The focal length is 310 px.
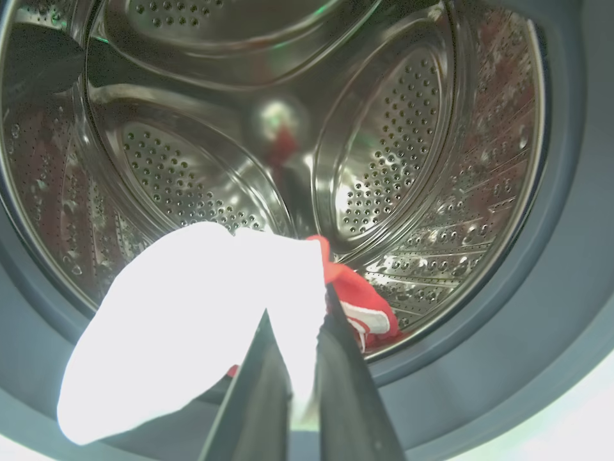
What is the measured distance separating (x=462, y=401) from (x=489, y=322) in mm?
50

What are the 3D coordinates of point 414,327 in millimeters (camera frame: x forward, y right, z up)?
(234, 80, -73)

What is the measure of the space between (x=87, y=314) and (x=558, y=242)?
0.920 ft

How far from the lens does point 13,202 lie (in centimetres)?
15.8

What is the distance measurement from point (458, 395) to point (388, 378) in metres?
0.050

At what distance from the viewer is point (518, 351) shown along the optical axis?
6.73 inches

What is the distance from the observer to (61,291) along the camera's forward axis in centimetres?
18.6

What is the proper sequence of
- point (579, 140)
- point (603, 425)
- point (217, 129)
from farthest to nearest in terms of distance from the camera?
point (217, 129) > point (603, 425) > point (579, 140)

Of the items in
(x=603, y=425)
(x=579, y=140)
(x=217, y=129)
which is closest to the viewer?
(x=579, y=140)

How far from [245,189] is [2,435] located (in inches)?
13.77

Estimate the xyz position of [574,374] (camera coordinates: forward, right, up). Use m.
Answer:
(0.150, 0.130, -0.071)

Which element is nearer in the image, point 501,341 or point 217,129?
point 501,341

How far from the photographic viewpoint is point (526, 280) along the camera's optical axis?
177mm

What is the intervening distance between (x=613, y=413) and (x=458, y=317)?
9.6 centimetres

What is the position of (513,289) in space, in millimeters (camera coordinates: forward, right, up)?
(184, 122, -35)

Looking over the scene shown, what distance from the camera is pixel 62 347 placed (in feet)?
0.571

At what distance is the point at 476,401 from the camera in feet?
0.591

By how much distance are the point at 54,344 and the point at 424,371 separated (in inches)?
9.07

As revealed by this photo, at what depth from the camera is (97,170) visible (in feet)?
1.061

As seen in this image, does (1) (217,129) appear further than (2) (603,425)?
Yes

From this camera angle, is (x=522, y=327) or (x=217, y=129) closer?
(x=522, y=327)

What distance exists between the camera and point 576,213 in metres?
0.147

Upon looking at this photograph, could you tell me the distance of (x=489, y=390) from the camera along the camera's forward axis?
177 mm
